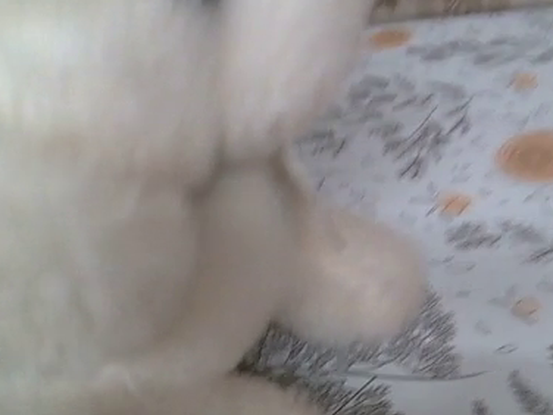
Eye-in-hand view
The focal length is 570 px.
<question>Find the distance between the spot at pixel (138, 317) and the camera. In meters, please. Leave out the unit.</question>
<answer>0.117</answer>
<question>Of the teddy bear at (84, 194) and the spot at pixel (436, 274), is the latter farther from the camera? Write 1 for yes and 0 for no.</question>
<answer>1</answer>
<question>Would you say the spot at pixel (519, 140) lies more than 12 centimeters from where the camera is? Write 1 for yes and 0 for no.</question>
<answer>1</answer>
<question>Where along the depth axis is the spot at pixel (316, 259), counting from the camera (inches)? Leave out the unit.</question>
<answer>7.8</answer>
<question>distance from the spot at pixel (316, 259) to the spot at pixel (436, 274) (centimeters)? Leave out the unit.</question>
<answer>6.8</answer>
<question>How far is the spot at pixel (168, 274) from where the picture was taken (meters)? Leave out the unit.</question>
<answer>0.119</answer>
